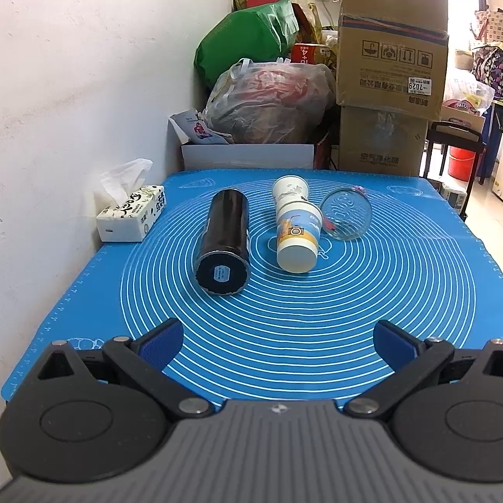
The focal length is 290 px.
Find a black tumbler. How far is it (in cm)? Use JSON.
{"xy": [225, 240], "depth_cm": 34.5}
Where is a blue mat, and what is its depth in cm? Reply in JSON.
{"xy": [318, 310], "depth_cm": 33.7}
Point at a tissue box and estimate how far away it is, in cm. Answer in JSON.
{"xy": [132, 213], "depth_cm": 43.1}
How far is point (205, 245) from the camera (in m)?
0.342
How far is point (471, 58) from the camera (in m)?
1.732
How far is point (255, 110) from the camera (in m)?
0.718
